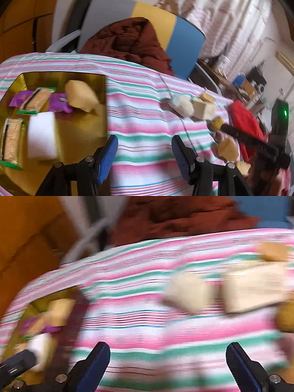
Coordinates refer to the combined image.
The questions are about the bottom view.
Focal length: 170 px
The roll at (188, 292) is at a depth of 23.5 cm.
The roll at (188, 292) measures 6.9 cm across.
